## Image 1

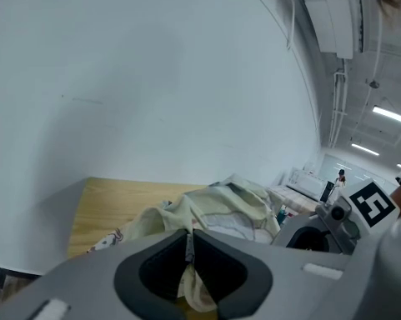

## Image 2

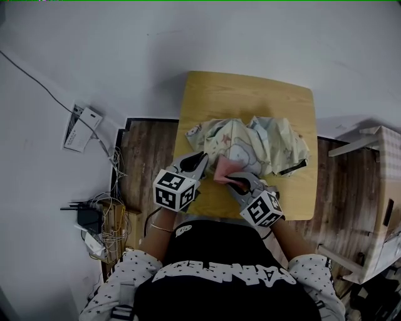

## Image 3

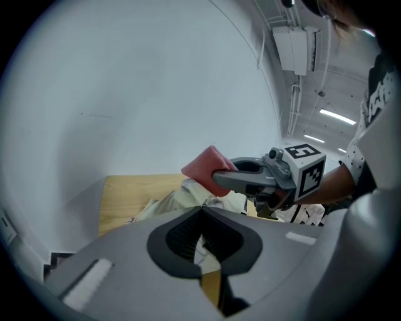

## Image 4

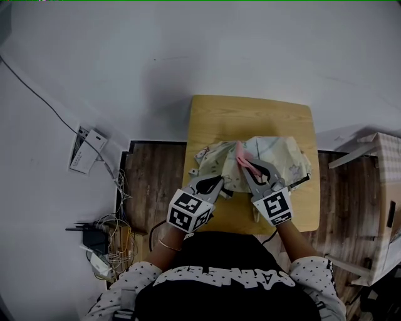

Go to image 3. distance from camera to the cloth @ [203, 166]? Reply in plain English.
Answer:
That's 163 mm.
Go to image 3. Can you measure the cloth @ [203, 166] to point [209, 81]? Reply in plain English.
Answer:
It comes to 584 mm.
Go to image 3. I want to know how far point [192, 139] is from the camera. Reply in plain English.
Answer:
554 mm or so.
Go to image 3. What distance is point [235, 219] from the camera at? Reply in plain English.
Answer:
It's 71 mm away.
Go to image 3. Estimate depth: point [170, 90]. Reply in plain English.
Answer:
Roughly 374 mm from the viewpoint.
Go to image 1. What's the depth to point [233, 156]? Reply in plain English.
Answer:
The camera is 725 mm from point [233, 156].
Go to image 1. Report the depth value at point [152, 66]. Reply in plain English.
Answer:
356 mm or so.
